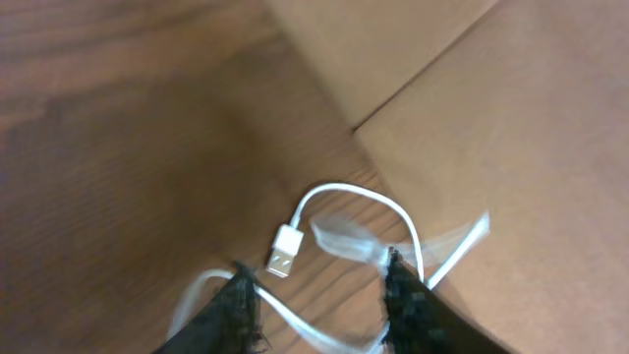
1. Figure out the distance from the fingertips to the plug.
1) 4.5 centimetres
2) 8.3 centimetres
2
